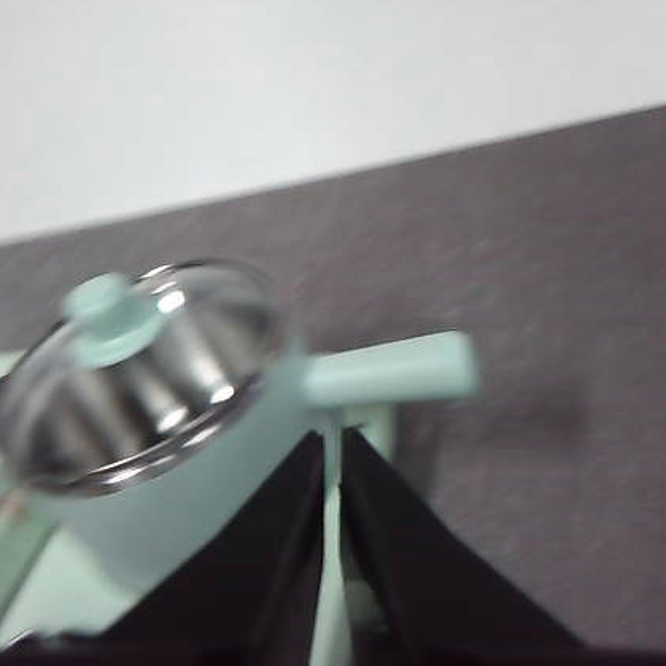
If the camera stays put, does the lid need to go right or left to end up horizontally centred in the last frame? right
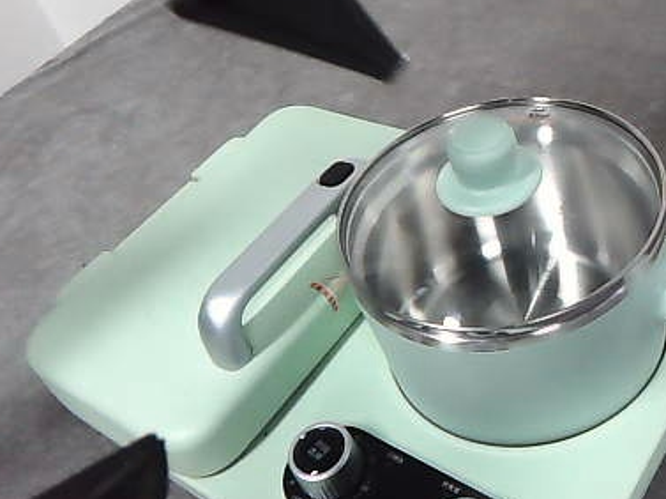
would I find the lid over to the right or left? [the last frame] right
